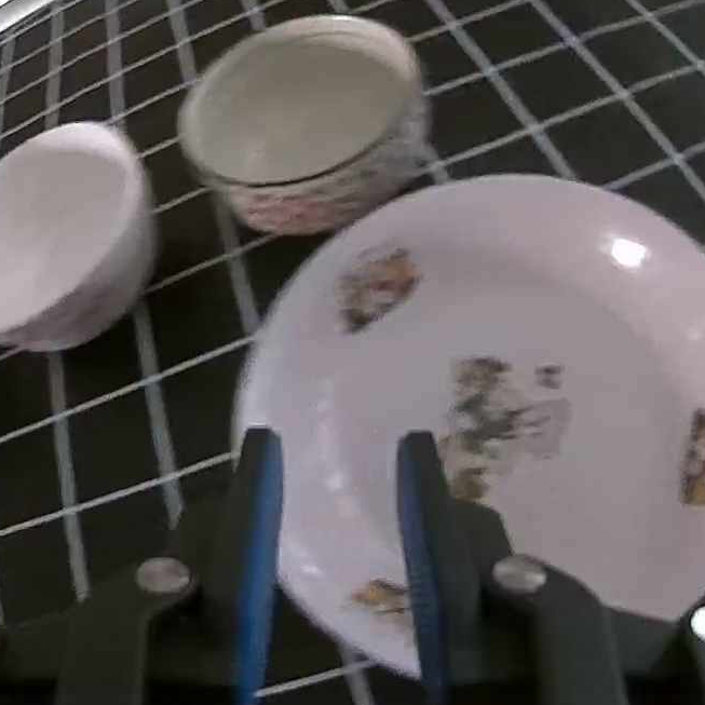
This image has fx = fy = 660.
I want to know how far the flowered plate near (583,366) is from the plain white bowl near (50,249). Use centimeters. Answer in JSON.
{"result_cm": 25.4}
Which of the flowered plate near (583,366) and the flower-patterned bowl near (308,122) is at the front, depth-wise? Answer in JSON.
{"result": "flowered plate"}
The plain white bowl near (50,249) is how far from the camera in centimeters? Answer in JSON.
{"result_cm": 31.1}
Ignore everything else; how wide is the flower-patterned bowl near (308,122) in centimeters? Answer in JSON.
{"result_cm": 10.0}
